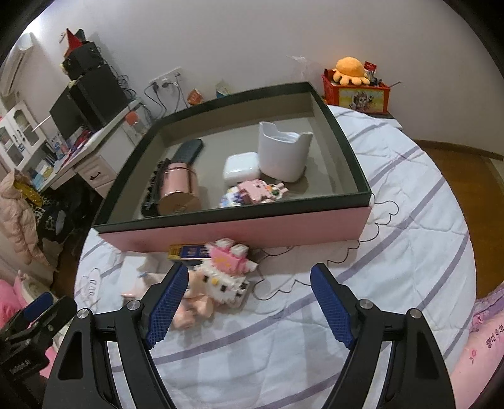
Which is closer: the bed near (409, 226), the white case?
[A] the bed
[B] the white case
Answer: A
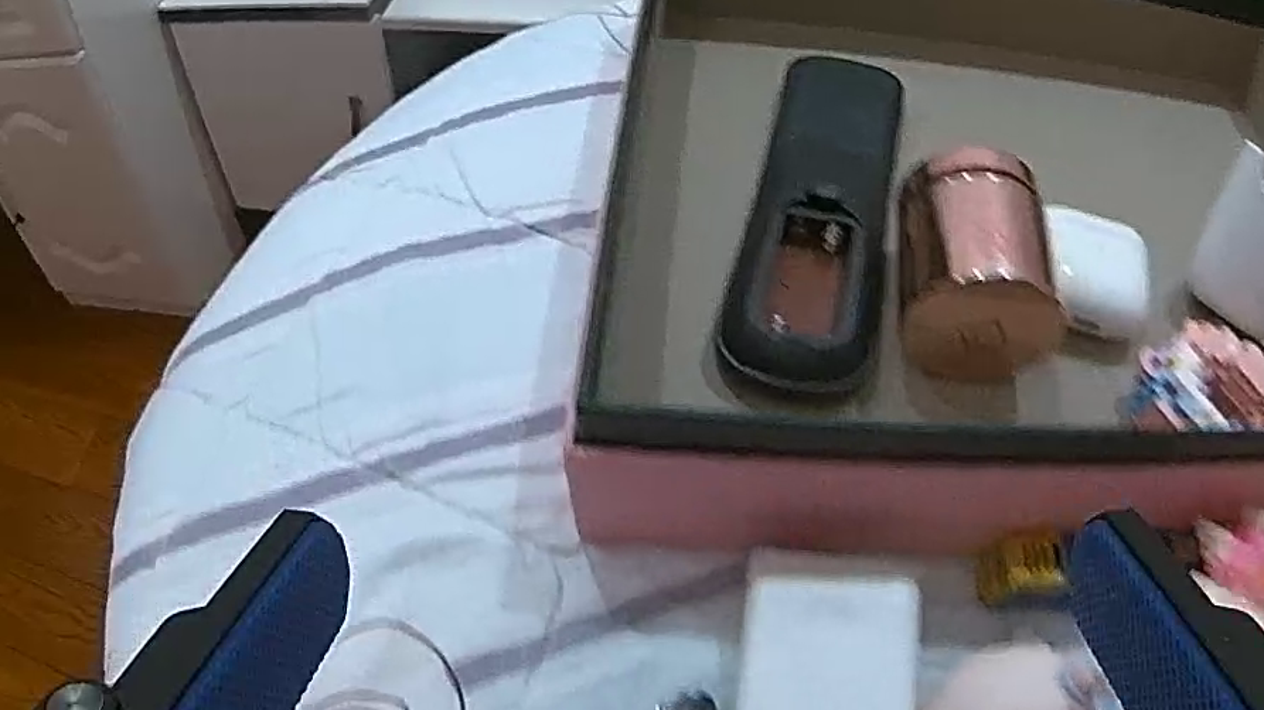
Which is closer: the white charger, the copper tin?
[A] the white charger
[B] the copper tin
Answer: A
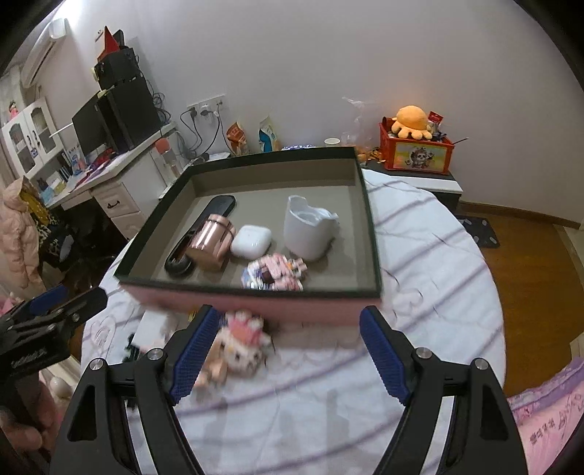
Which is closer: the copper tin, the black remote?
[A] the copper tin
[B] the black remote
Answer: A
